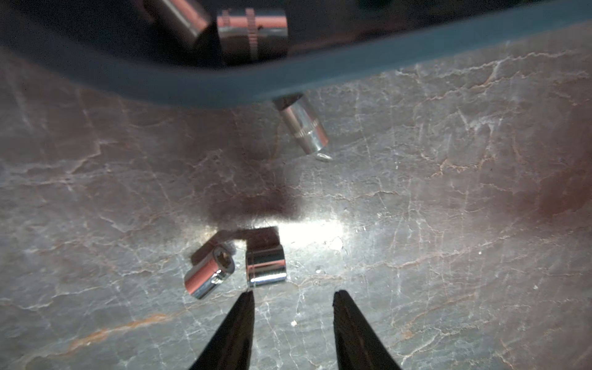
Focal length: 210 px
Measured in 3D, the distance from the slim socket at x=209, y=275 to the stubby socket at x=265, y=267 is 28 millimetres.
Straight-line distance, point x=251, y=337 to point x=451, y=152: 151 millimetres.
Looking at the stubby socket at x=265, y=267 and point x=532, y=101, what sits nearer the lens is the stubby socket at x=265, y=267.
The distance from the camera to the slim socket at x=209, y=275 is 105 millimetres.
